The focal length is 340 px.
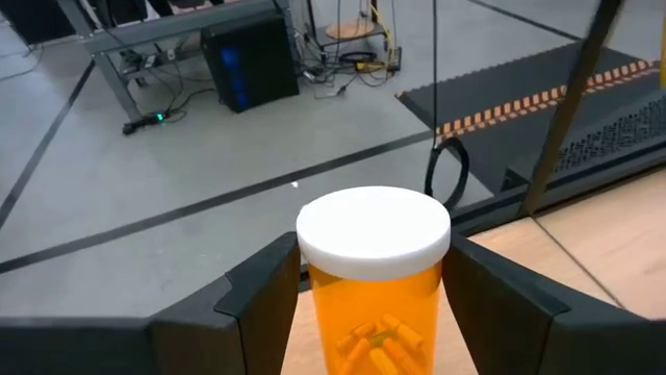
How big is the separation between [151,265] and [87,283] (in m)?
0.245

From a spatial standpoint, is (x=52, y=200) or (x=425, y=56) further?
(x=425, y=56)

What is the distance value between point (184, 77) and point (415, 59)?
1745 mm

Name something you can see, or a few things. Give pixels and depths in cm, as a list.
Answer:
- white cap (375,231): 9.2 cm

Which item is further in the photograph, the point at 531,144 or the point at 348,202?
the point at 531,144

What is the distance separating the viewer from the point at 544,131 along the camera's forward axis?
5.252ft

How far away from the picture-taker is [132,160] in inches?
74.35

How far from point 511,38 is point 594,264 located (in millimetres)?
2753

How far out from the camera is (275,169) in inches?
65.46

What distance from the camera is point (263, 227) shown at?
1395 millimetres

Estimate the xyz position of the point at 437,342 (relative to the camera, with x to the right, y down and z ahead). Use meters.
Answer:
(0.046, 0.068, 0.152)

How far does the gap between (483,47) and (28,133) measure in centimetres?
321.4

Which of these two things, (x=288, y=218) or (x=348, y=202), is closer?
(x=348, y=202)

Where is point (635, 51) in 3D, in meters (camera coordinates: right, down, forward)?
(1.851, -0.863, 2.064)

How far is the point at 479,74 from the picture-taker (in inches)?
82.24

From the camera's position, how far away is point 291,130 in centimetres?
188.8

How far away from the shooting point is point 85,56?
10.850 feet

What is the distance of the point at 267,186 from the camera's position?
1.573 m
